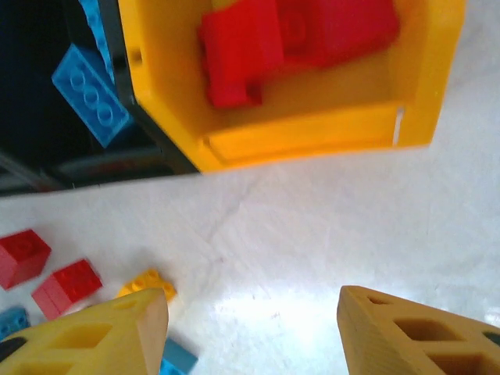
### Of the two upright gridlines in a rule-of-thirds overlay, which one, left or right, is closer to the orange-yellow bin near [358, 99]?
A) right
B) left
A

### Seen from the camera, does reaching the small blue lego near [177, 361] from its left put the hand between the small blue brick near [80, 78] and the small blue lego near [177, 361]?
A) yes
B) no
A

### If you numbered the small blue lego near [177, 361] and the small blue brick near [80, 78] from right to left, which would get number 1: the small blue lego near [177, 361] or the small blue brick near [80, 78]?
A) the small blue lego
B) the small blue brick
A

